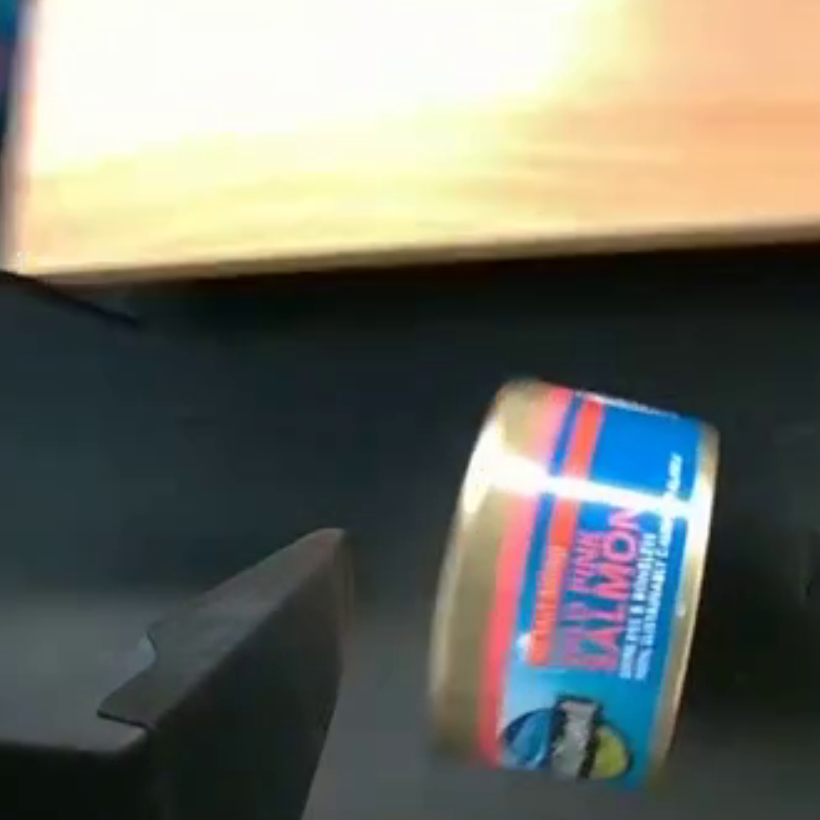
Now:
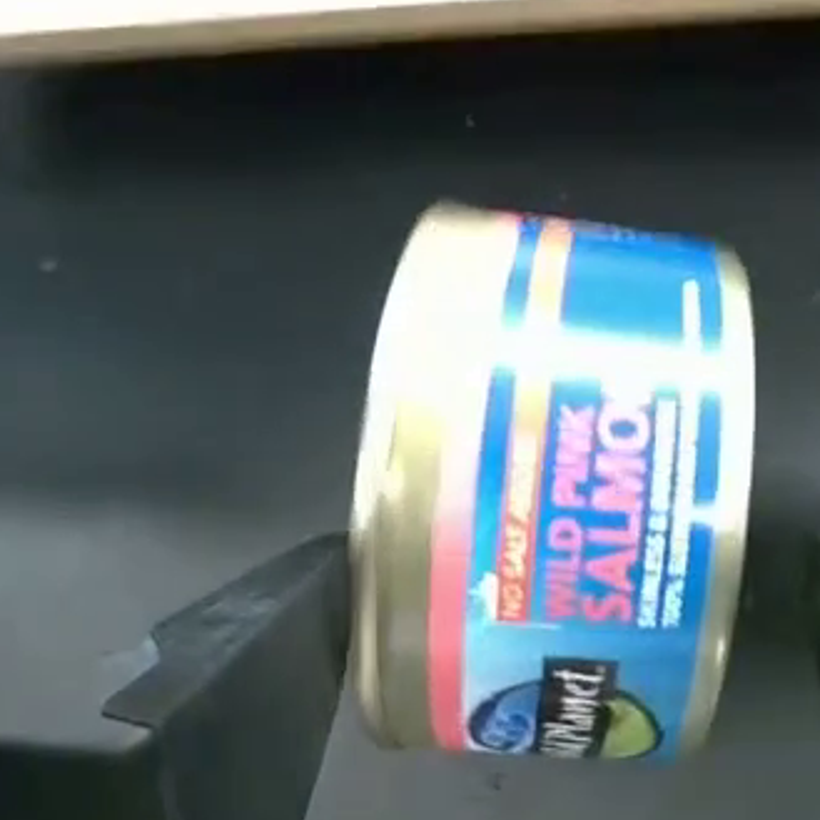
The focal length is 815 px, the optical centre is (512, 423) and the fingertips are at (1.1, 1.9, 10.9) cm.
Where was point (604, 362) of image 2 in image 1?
[613, 500]
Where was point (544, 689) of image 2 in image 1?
[554, 715]
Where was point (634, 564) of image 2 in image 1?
[620, 635]
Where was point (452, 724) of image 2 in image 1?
[486, 739]
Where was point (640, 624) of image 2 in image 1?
[620, 676]
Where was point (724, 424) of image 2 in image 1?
[686, 546]
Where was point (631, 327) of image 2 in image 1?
[634, 478]
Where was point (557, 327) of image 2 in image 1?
[585, 474]
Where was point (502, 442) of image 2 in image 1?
[542, 548]
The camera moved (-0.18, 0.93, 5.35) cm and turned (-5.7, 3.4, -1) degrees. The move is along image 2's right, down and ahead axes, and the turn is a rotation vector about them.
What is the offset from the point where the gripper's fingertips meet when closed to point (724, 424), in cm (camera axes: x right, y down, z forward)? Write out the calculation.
Match in image 1: (686, 546)
Lens distortion: small
Without the rotation = (686, 546) rotated by (5.7, -3.4, 1) degrees = (633, 466)
Parallax in x = 633 - 724 = -91 px
Pixels from centre = 633 - 512 = 121 px
Depth = (focal length · move right - pixels from centre · move ahead) / parallax = (815 · (-0.18) - 121 · 5.35) / (-91) = (-146.7 - 647.35) / (-91) = -794.05 / (-91) = 8.7 cm
Right of the camera = (x - centre x) · depth / focal length = (724 - 512) · 8.7 / 815 = 2.3 cm
Down from the camera = (y - centre y) · depth / focal length = (424 - 423) · 8.7 / 815 = 0.0 cm
Offset = (right, down, depth) - fingertips = (2.3, 0.0, 8.7) - (1.1, 1.9, 10.9) = (1.2, -1.9, -2.2) cm
Is that point where the fingertips would close? no
